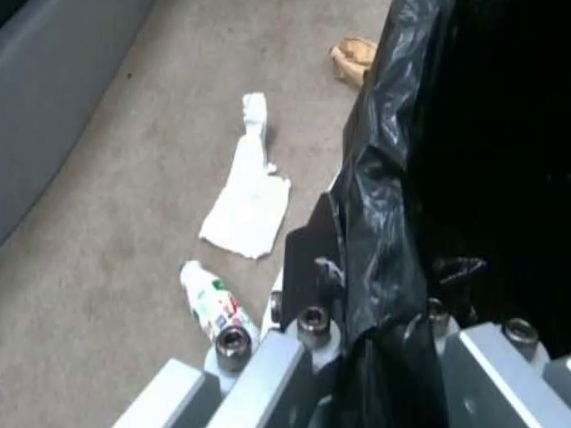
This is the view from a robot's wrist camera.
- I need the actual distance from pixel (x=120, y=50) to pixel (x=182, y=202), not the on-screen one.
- Taking depth into account, pixel (x=120, y=50) and pixel (x=182, y=202) are 0.387 m apart.
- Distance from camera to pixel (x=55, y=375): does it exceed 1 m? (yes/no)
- no
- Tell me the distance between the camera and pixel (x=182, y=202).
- The image puts pixel (x=182, y=202) at a depth of 0.639 m.
